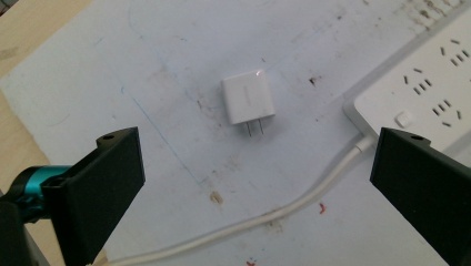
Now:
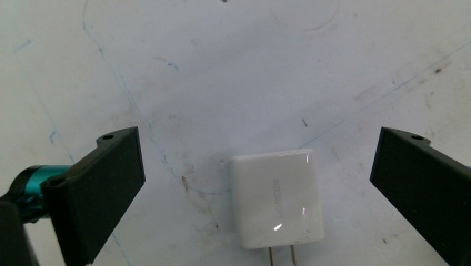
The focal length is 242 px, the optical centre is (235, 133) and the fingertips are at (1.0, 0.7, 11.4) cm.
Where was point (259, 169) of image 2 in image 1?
[235, 83]
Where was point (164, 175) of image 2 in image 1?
[187, 101]
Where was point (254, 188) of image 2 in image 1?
[234, 93]
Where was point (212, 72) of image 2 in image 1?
[206, 39]
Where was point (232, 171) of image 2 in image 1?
[222, 88]
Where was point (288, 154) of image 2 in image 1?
[249, 73]
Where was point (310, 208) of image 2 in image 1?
[264, 98]
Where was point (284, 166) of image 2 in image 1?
[248, 79]
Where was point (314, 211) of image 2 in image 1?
[266, 98]
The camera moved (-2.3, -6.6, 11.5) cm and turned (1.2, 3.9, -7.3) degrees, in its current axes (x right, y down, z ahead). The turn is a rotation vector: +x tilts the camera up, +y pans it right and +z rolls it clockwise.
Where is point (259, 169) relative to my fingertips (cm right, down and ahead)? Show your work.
In image 1: (235, 83)
Lens distortion: small
Without the rotation = (235, 83) rotated by (-1.2, -3.9, 7.3) degrees = (225, 88)
Shift in y = 88 - 169 = -81 px
Pixels from centre = 88 - 133 = -45 px
Depth = (focal length × move down - pixels from centre × move ahead) / shift = (242 × (-6.6) - (-45) × 11.5) / (-81) = (-1597.2 - (-517.5)) / (-81) = -1079.7 / (-81) = 13.3 cm
Right of the camera = (x - centre x) × depth / focal length = (259 - 235) × 13.3 / 242 = 1.3 cm
Down from the camera = (y - centre y) × depth / focal length = (169 - 133) × 13.3 / 242 = 2.0 cm
Offset = (right, down, depth) - fingertips = (1.3, 2.0, 13.3) - (1.0, 0.7, 11.4) = (0.3, 1.3, 1.9) cm
Would the fingertips close on that exact spot? no
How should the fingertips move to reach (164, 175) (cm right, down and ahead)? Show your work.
In image 1: (187, 101)
Lens distortion: small
Without the rotation = (187, 101) rotated by (-1.2, -3.9, 7.3) degrees = (174, 99)
Shift in y = 99 - 175 = -76 px
Pixels from centre = 99 - 133 = -34 px
Depth = (focal length × move down - pixels from centre × move ahead) / shift = (242 × (-6.6) - (-34) × 11.5) / (-76) = (-1597.2 - (-391)) / (-76) = -1206.2 / (-76) = 15.9 cm
Right of the camera = (x - centre x) × depth / focal length = (164 - 235) × 15.9 / 242 = -4.7 cm
Down from the camera = (y - centre y) × depth / focal length = (175 - 133) × 15.9 / 242 = 2.8 cm
Offset = (right, down, depth) - fingertips = (-4.7, 2.8, 15.9) - (1.0, 0.7, 11.4) = (-5.7, 2.1, 4.5) cm
Would the fingertips close on that exact spot? no
